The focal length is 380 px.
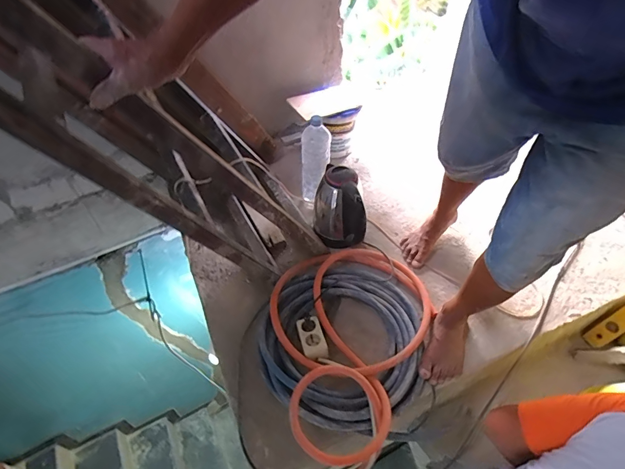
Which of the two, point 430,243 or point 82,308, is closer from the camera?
point 430,243

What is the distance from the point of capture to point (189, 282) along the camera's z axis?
177.6cm

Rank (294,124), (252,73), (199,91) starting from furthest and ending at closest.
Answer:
(294,124)
(252,73)
(199,91)

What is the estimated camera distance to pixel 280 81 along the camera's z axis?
126.5cm

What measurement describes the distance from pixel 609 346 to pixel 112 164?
4.119ft

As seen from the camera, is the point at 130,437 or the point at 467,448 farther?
the point at 130,437

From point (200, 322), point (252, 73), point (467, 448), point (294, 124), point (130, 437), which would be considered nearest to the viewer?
point (467, 448)

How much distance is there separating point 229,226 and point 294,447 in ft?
2.170

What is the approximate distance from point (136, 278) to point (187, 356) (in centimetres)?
72.2

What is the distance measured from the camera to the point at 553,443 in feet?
2.284

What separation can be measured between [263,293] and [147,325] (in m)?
1.064

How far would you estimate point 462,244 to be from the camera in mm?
1130

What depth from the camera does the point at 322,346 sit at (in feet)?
2.969

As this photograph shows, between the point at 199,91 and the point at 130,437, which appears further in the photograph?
the point at 130,437

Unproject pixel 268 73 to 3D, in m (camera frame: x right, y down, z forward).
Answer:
(-0.139, -0.513, 1.226)

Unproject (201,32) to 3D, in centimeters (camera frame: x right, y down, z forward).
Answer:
(-13.6, -24.8, 47.2)

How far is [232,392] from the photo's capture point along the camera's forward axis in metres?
0.874

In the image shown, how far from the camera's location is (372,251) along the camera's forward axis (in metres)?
1.095

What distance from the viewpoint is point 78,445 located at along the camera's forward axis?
2129 mm

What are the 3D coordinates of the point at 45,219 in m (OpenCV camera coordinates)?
(-0.849, -0.049, 1.218)

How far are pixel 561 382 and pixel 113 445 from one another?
2393mm

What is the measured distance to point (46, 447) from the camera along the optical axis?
2.008 meters

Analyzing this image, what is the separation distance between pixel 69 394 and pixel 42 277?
784mm
